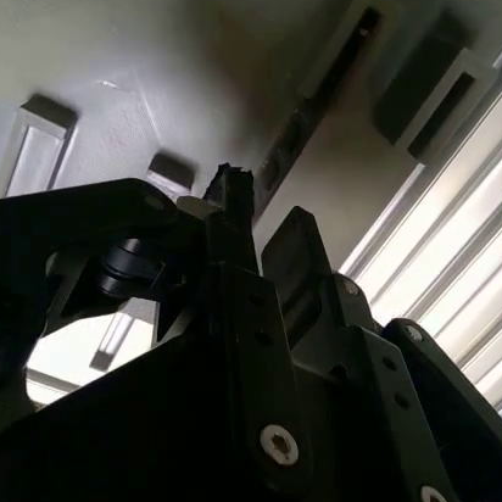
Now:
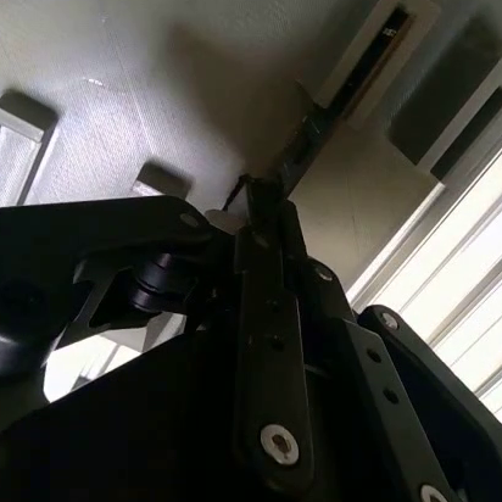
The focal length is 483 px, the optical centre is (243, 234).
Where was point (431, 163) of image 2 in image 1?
[407, 144]
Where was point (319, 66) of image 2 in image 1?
[306, 62]
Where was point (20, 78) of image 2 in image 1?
[43, 83]
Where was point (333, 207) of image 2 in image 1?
[324, 188]
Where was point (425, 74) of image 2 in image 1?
[400, 66]
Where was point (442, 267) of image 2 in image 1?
[428, 240]
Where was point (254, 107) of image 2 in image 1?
[249, 101]
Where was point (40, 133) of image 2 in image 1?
[63, 131]
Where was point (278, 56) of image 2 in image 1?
[269, 55]
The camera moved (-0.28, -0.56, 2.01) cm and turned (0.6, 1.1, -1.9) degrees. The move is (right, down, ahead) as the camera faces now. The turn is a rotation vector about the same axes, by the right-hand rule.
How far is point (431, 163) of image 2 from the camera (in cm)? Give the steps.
Same point in image 1: (407, 144)
Lens distortion: small
Without the rotation = (407, 144) rotated by (-0.6, -1.1, 1.9) degrees = (399, 155)
Parallax in x = 399 − 431 = -32 px
Pixels from centre = 399 − 243 = 156 px
Depth = (focal length × move right − pixels from centre × move ahead) / parallax = (483 × (-0.28) − 156 × 2.01) / (-32) = (-135.24 − 313.56) / (-32) = -448.8 / (-32) = 14.0 cm
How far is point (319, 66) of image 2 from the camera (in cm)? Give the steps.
Same point in image 1: (306, 62)
Lens distortion: small
Without the rotation = (306, 62) rotated by (-0.6, -1.1, 1.9) degrees = (302, 70)
Parallax in x = 302 − 319 = -17 px
Pixels from centre = 302 − 243 = 59 px
Depth = (focal length × move right − pixels from centre × move ahead) / parallax = (483 × (-0.28) − 59 × 2.01) / (-17) = (-135.24 − 118.59) / (-17) = -253.83 / (-17) = 14.9 cm
